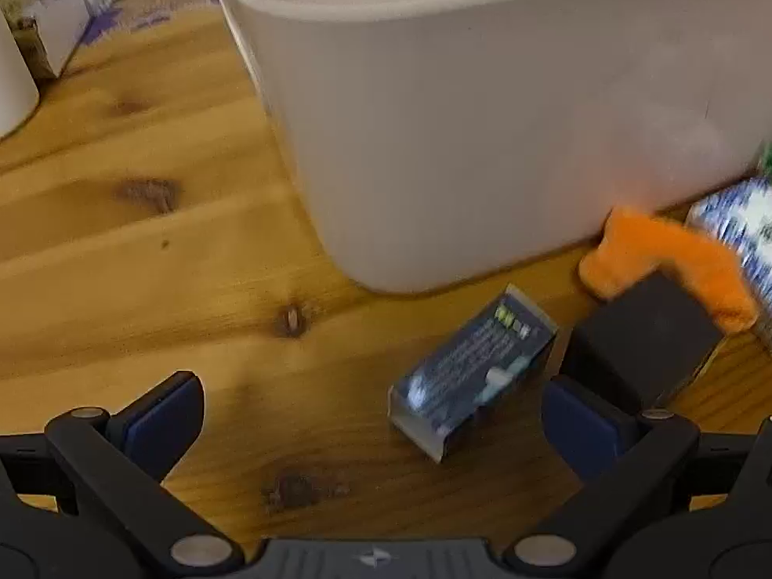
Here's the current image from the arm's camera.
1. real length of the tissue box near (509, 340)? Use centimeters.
5.6 centimeters
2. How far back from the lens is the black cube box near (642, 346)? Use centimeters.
15.6 centimeters
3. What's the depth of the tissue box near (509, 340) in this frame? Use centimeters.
17.1 centimeters
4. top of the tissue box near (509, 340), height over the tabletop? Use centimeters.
2.5 centimeters
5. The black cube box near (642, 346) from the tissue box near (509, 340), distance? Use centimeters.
4.0 centimeters
